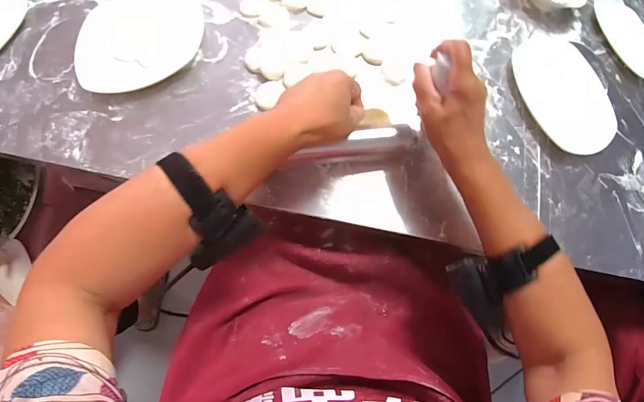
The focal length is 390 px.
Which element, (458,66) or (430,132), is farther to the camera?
(430,132)

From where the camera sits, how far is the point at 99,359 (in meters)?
0.190

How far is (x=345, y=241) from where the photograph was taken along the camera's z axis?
458mm

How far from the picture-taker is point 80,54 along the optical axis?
1.379ft

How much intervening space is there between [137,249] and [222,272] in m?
0.204

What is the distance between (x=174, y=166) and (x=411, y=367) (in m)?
0.279

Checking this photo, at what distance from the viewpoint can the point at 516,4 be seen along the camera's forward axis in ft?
1.714

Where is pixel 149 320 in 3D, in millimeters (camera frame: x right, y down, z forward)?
(-421, 297, 866)

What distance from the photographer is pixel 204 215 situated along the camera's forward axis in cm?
27.5

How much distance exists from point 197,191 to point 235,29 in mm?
293

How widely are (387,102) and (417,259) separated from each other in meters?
0.184

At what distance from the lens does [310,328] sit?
0.371 meters

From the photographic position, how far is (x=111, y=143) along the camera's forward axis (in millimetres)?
414

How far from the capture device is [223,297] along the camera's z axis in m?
0.419

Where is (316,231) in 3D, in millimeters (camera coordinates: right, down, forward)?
(-7, 39, 490)

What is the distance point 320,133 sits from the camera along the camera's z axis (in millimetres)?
323

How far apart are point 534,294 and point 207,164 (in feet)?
0.961

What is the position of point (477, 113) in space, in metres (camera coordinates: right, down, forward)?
(0.144, -0.080, 0.334)

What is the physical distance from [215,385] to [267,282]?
0.430 ft
